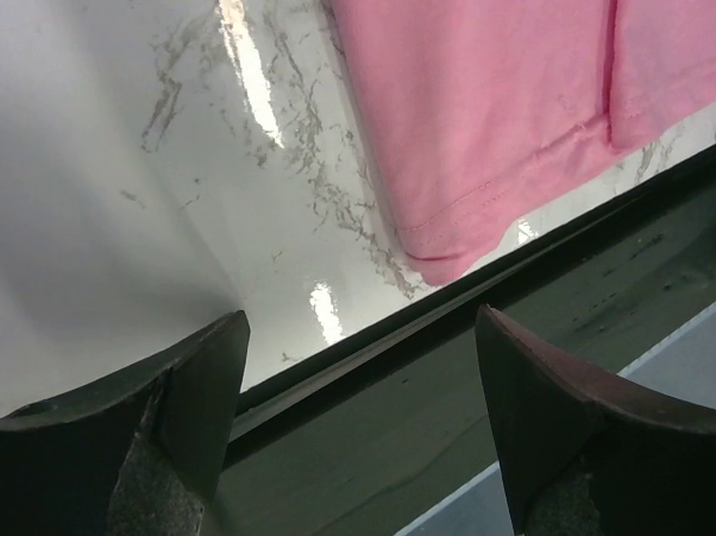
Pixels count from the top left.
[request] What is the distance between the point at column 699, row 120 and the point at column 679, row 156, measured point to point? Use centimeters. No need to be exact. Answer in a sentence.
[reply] The estimated distance from the point at column 679, row 156 to the point at column 699, row 120 is 2 centimeters.
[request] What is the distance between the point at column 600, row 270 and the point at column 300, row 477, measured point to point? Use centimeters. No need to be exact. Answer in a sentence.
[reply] The estimated distance from the point at column 300, row 477 to the point at column 600, row 270 is 19 centimeters.
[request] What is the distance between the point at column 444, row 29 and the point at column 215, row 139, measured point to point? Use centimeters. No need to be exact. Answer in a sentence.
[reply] The estimated distance from the point at column 215, row 139 to the point at column 444, row 29 is 8 centimeters.
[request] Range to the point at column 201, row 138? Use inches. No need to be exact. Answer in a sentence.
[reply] The point at column 201, row 138 is at a depth of 5 inches.
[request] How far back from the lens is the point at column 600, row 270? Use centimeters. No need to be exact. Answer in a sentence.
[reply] Relative to the camera, the point at column 600, row 270 sits at a depth of 25 centimeters.
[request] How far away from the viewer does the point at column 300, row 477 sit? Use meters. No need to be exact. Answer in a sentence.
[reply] The camera is separated from the point at column 300, row 477 by 0.20 meters.
